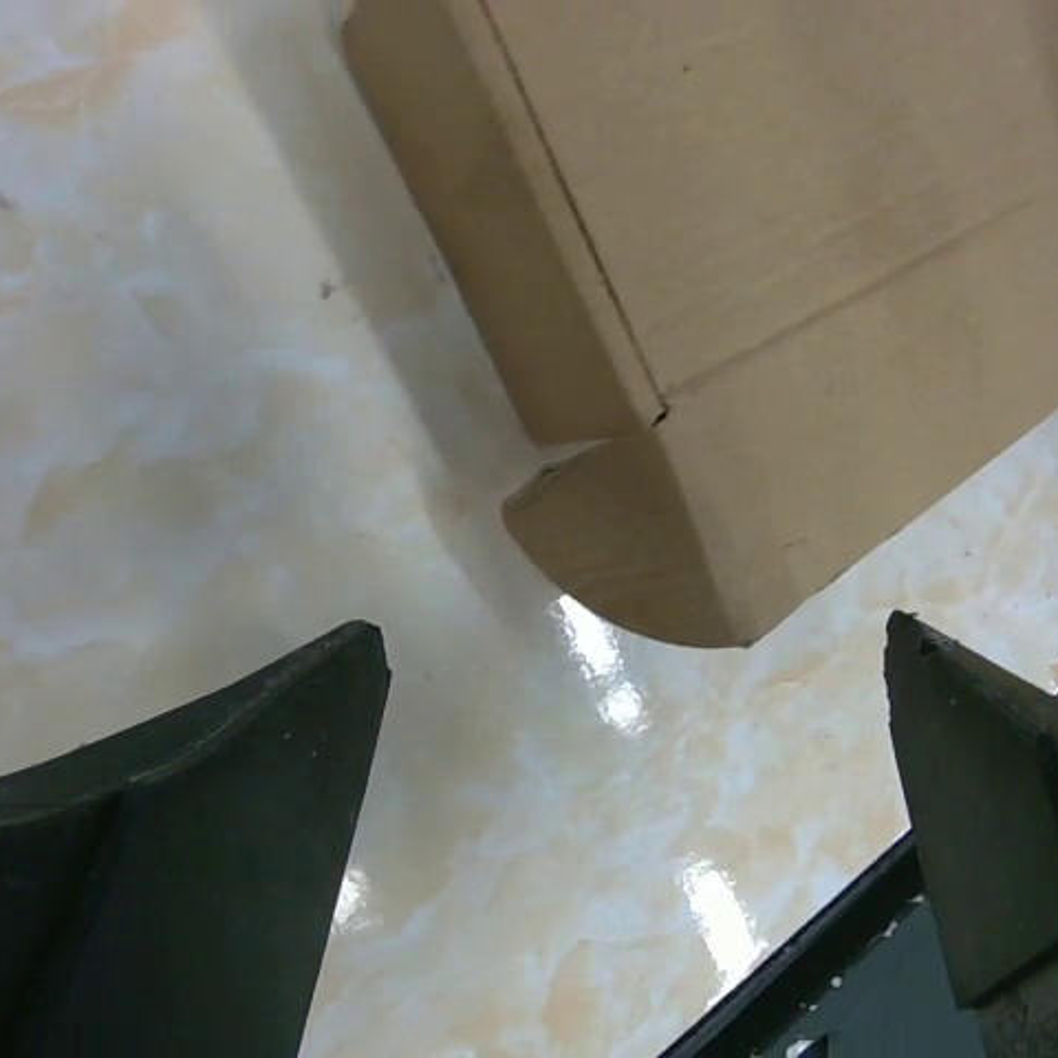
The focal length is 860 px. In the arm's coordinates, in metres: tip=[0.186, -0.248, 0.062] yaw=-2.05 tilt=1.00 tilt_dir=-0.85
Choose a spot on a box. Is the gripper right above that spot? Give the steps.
Box: pixel (790, 243)
Where the gripper would land: (519, 622)
Offset right in the picture ≈ 0.032 m
Offset up in the picture ≈ 0.074 m
Picture right, in the arm's axes = (cos(yaw), sin(yaw)) = (cos(-2.05), sin(-2.05)) = (-0.461, -0.887)
Picture up, in the arm's axes = (-sin(yaw), cos(yaw)) = (0.887, -0.461)
Move = offset right × picture right + offset up × picture up = 0.032 × (-0.461, -0.887) + 0.074 × (0.887, -0.461) = (0.051, -0.062) m
Goal = tip + move = (0.186, -0.248) + (0.051, -0.062) = (0.237, -0.310) m
Length of the move = √(0.051² + (-0.062)²) = 0.080 m
Lined up (within 0.02 m)? 0.080 ≥ 0.02, so no
